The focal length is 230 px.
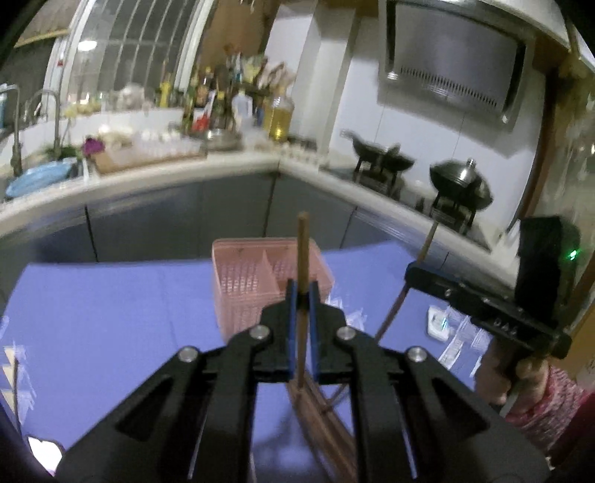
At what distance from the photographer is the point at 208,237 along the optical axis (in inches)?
30.94

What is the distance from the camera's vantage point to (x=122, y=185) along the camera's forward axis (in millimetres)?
439

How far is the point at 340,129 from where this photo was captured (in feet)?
4.126

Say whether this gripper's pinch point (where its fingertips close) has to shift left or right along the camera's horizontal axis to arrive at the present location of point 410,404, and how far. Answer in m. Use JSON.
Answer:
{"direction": "right", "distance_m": 0.033}

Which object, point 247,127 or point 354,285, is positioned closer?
point 354,285

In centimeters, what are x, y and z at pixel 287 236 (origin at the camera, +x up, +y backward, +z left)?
(-0.3, -101.7, 6.4)

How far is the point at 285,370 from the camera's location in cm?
6.3

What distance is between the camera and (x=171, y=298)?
33.0 cm

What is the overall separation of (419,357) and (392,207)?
72.2cm

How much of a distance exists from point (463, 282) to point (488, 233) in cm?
94.6

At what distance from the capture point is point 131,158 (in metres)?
0.527

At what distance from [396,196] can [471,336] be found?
578 millimetres

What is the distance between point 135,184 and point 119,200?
62mm

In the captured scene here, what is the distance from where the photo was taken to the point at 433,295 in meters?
0.163

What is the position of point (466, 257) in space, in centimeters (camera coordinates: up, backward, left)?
(-7.3, -60.7, -53.7)

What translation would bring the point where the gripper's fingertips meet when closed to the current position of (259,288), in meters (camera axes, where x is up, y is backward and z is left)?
(-0.052, -0.230, 0.069)

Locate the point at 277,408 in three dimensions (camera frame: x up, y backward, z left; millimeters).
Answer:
(-220, -230, 31)

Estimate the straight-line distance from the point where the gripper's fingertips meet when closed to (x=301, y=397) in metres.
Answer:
0.215

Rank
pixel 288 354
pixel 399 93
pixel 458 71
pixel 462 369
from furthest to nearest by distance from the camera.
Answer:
pixel 399 93 > pixel 458 71 > pixel 462 369 > pixel 288 354

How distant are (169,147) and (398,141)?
3.593 ft

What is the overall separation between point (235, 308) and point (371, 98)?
1.292m

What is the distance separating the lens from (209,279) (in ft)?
1.312

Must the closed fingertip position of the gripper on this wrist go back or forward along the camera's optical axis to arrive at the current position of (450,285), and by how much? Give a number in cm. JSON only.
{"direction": "forward", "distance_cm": 2.3}

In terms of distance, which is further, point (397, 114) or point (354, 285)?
point (397, 114)

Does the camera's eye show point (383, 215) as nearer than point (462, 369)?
No

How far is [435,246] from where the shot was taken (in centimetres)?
67.0

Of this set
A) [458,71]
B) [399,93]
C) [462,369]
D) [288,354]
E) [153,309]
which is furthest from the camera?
[399,93]
